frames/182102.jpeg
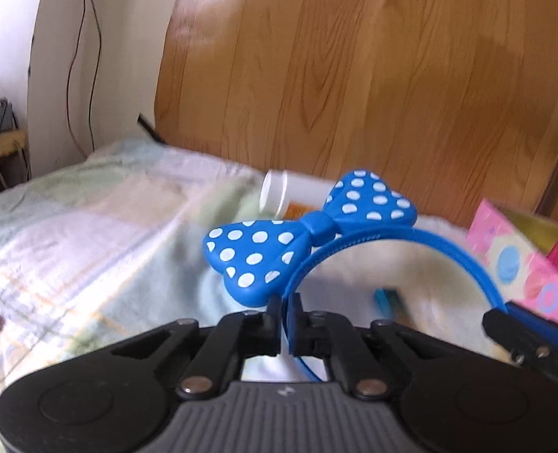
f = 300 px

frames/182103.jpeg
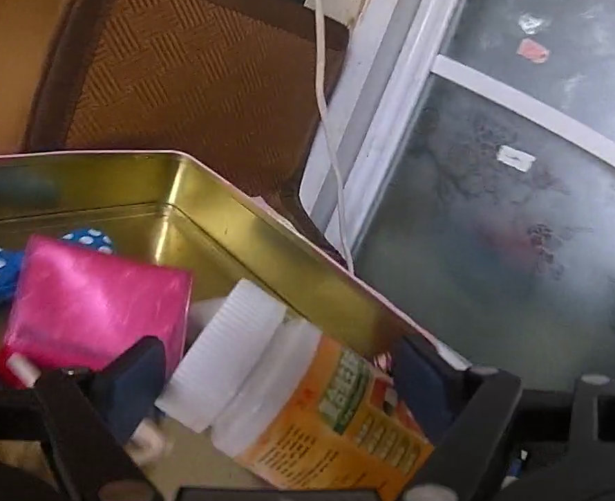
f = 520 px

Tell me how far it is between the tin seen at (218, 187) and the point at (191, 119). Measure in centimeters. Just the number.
7.3

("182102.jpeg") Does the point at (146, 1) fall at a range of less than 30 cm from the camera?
No

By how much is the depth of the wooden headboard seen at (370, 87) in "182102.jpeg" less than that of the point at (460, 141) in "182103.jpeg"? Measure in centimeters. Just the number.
17.7

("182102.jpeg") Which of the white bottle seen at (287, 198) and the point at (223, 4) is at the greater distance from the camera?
point at (223, 4)

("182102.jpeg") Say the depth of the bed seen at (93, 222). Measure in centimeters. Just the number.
26.9

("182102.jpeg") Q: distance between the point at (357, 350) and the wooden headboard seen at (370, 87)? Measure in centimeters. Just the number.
39.2

